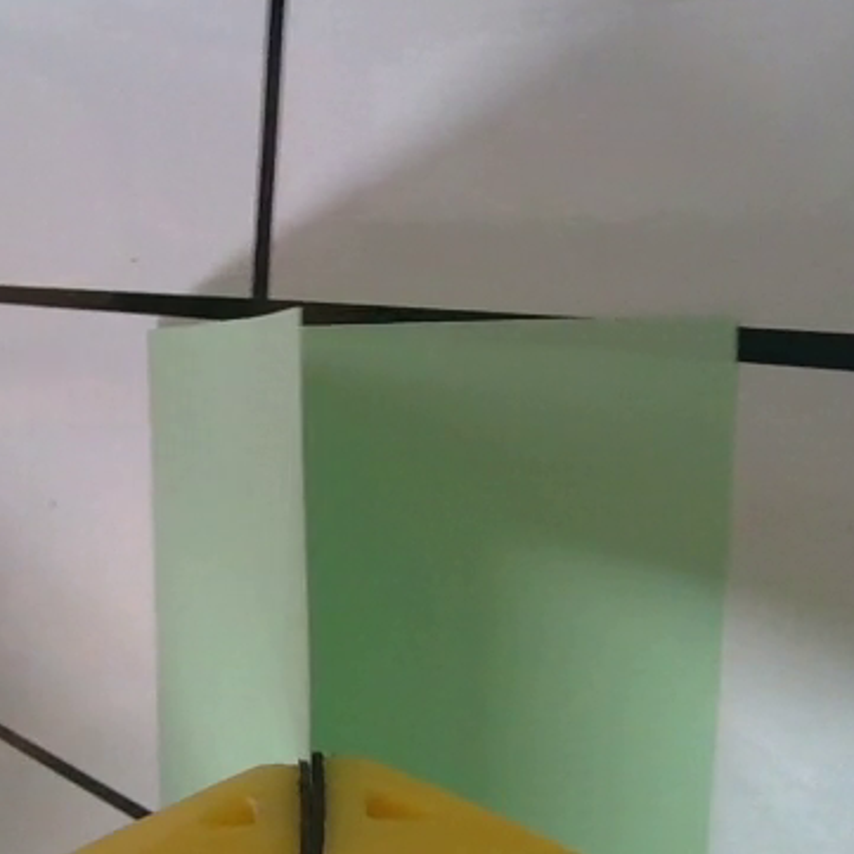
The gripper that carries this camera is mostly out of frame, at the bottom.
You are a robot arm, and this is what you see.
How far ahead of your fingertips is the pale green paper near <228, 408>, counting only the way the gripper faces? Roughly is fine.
Looks like 8 cm.
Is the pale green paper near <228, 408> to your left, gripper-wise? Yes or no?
Yes.
